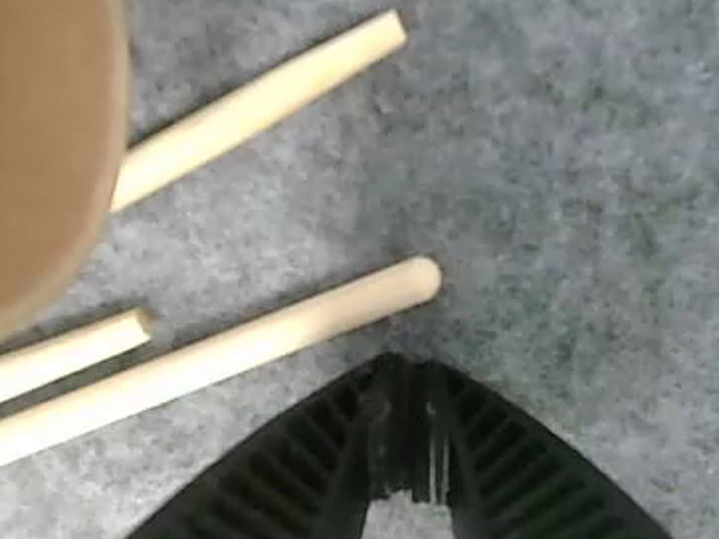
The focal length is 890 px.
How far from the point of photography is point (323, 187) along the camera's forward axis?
14.7 centimetres

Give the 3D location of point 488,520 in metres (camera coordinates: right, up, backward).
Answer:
(0.015, -0.028, -0.101)

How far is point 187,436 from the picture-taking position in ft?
0.53

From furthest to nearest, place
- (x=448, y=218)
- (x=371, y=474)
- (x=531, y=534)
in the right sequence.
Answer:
(x=448, y=218)
(x=371, y=474)
(x=531, y=534)

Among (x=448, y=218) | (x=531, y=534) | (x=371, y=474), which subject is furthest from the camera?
(x=448, y=218)

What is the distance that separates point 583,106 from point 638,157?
1.2 cm

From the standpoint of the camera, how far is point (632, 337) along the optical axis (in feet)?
0.49

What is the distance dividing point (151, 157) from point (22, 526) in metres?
0.07

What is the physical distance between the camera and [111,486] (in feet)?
0.54

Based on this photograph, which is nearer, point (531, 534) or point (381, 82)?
point (531, 534)

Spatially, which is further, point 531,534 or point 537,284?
point 537,284

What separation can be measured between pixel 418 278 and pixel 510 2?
0.151 feet

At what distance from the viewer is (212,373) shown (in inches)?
6.00

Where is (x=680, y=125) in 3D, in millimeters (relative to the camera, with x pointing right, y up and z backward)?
(51, 23, -137)

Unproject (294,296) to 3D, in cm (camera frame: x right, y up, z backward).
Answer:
(-1.1, -0.4, -15.3)

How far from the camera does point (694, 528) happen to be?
0.520 ft

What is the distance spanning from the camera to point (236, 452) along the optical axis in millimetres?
113

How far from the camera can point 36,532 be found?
0.558 feet

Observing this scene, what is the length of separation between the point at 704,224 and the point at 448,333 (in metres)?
0.05

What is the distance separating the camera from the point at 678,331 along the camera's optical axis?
14.7 cm

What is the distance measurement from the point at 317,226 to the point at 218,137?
0.070 ft

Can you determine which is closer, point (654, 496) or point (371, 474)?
point (371, 474)
